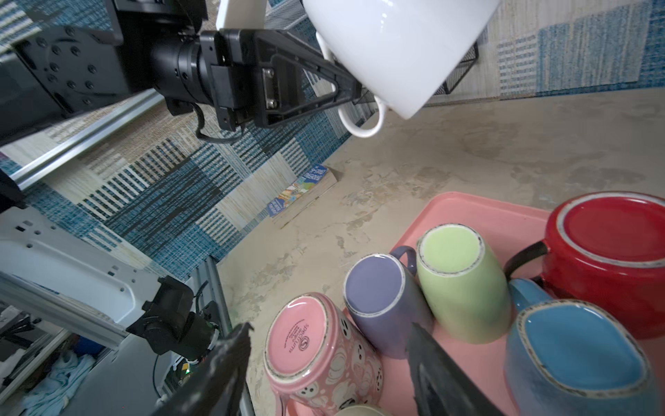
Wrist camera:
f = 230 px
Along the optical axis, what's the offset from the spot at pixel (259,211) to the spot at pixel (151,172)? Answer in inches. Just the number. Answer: -7
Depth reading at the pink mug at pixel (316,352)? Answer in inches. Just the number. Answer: 8
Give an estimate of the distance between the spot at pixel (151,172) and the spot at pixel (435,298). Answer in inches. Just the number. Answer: 27
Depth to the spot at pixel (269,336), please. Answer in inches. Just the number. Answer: 9
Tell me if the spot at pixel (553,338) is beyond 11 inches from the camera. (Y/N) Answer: N.
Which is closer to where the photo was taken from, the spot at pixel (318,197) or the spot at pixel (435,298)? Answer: spot at pixel (435,298)
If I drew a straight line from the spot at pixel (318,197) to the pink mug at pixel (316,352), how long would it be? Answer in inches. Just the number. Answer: 17
